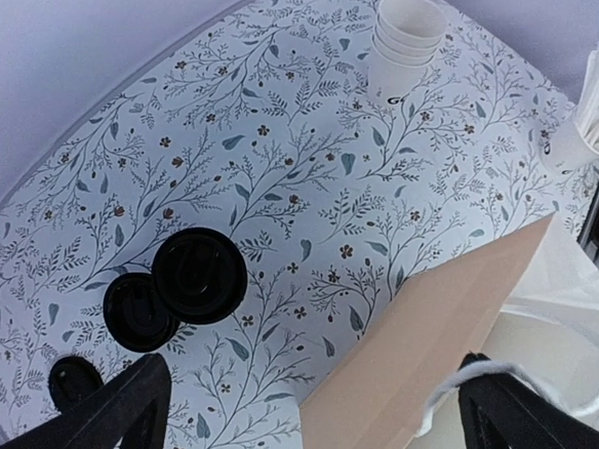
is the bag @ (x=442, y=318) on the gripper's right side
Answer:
yes
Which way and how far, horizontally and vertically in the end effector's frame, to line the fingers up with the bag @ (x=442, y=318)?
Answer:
right: 0.087 m, down: 0.077 m
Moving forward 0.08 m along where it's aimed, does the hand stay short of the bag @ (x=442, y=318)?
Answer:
yes
